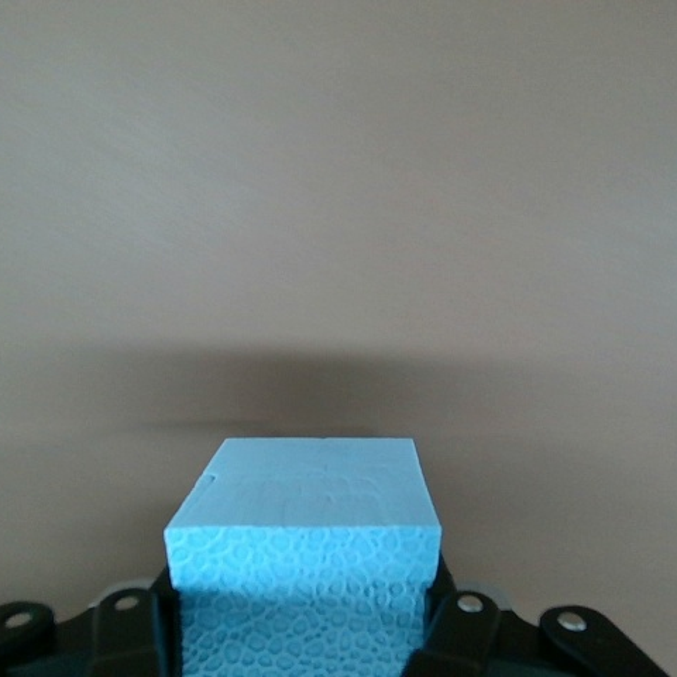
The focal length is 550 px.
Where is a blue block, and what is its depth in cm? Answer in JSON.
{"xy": [303, 542], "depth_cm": 12.6}
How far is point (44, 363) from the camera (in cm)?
20.6
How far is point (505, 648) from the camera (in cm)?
10.6
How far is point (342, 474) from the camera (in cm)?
15.7
